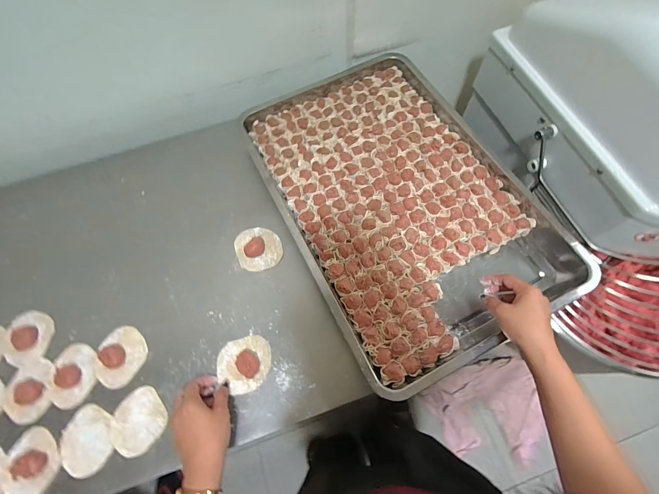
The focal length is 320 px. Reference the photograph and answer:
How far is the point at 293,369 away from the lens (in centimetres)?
49.0

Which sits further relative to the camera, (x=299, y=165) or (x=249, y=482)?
(x=249, y=482)

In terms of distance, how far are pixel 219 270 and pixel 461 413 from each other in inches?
40.83

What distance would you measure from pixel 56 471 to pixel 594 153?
0.961 m

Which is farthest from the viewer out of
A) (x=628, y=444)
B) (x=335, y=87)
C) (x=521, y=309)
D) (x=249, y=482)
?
(x=628, y=444)

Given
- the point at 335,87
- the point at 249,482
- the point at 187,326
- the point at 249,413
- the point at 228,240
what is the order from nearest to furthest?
the point at 249,413, the point at 187,326, the point at 228,240, the point at 335,87, the point at 249,482

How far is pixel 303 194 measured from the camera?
575 millimetres

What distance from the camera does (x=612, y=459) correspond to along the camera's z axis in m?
0.303

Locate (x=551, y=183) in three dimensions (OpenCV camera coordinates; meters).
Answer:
(0.443, -0.126, 0.632)

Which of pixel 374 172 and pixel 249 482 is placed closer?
pixel 374 172

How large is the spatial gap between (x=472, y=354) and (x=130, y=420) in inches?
19.96

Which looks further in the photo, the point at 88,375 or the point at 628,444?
the point at 628,444

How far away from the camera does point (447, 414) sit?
1.124 meters

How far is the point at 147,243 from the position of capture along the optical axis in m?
0.586

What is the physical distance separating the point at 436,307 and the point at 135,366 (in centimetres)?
48.9

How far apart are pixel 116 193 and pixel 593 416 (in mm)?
799

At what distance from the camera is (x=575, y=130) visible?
1.799ft

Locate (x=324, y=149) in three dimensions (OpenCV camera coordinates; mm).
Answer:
(-10, -187, 613)

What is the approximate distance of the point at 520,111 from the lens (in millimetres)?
649

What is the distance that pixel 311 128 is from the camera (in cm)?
63.2

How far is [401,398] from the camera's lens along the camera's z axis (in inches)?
16.56

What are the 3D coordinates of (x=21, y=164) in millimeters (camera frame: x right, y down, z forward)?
(-617, -164, 636)

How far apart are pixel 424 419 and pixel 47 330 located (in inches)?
44.99
